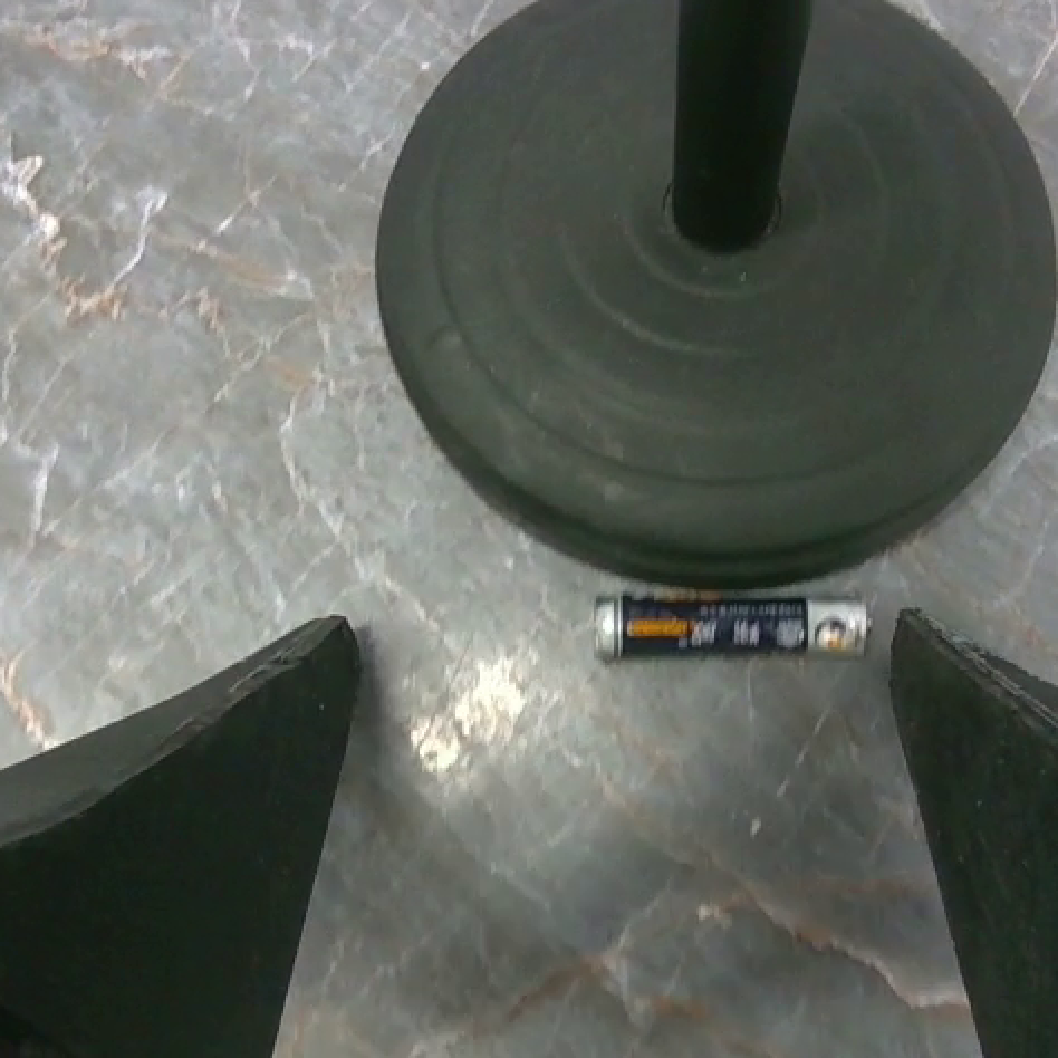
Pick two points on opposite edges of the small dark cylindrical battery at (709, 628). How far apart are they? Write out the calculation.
Real size ≈ 4.3 cm
Endpoints: (594, 628), (869, 628)
Size in pixels = 869 - 594 = 275 px
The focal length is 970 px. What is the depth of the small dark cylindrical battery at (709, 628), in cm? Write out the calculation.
Distance from the camera = focal length * real size / size in pixels = 970 * 4.3 / 275 = 15.2 cm
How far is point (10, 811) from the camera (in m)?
0.08
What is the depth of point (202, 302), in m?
0.17
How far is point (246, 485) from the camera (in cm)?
16.2
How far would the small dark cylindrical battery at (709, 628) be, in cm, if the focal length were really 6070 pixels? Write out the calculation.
Distance from the camera = focal length * real size / size in pixels = 6070 * 4.3 / 275 = 94.9 cm
